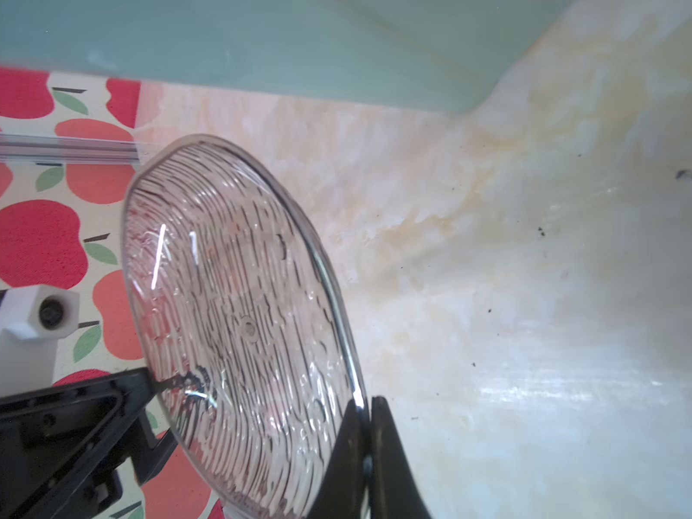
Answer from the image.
Input: Estimate the true distance between point (x=374, y=258) and point (x=142, y=136). (Unit: inches) Round it.
Output: 26 inches.
Input: What's the distance to point (x=356, y=439) from the camera position? (Unit: inches) Round it.
Output: 3 inches.
Input: hey which is further back, point (x=428, y=223) or point (x=374, y=258)
Output: Point (x=374, y=258).
Input: Camera distance of point (x=142, y=136)? (Unit: inches) Round it.
Output: 25 inches.
Input: does point (x=392, y=306) sit further than 5 inches away from the lens
(yes/no)
Output: Yes.
Input: Find out if point (x=610, y=155) is farther than 9 inches from the camera
(yes/no)
Output: No.
Input: Distance between point (x=428, y=223) and point (x=610, y=155) please
(Unit: inches) Round it.
Output: 3 inches.
Input: What depth would a depth sensor at the camera report for point (x=572, y=166)? (Unit: inches) Round it.
Output: 4 inches.
